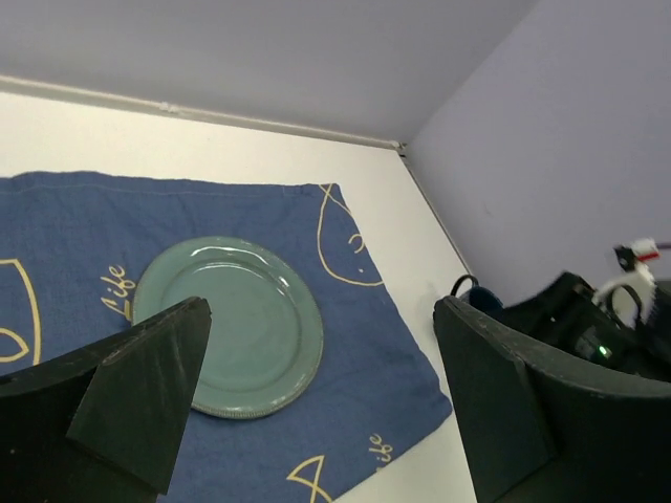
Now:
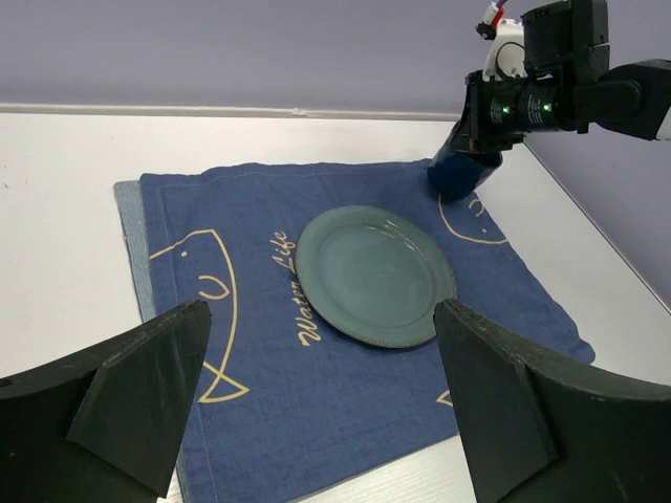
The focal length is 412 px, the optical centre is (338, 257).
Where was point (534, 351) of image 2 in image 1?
on the gripper
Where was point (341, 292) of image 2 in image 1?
hidden
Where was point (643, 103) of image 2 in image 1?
moved
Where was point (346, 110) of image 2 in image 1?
[226, 115]
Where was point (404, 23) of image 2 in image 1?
[299, 33]
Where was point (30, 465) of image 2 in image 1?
on the gripper
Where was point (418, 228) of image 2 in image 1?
[290, 268]
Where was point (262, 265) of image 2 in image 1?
[85, 311]
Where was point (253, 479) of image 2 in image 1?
out of view
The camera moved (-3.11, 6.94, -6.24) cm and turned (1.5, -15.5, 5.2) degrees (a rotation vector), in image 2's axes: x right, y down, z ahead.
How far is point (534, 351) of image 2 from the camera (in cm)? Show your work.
Same point in image 1: it moves with the camera, so can't triangulate
Depth ≈ 9.2 cm
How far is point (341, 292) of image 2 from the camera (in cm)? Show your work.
Same point in image 1: hidden, so can't triangulate
Depth ≈ 50.9 cm
